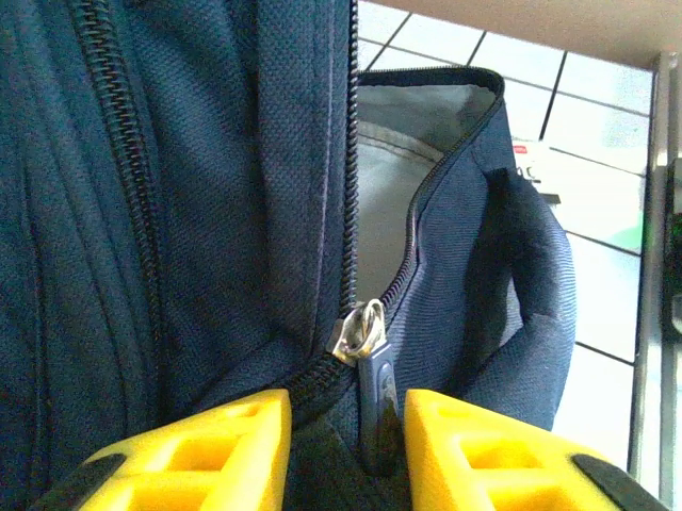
Query: Would the gripper have to move left or right to meet the student bag near <213, 160>?
Result: Left
Query: Give the up/down error between the gripper's forward axis and the student bag near <213, 160>, measured in the wrist camera view. Round it. Write numbers in words.
Result: Up: five centimetres
Query: Guess how far the student bag near <213, 160> is from the lens. Round it. Write numbers in words.
Result: Nine centimetres
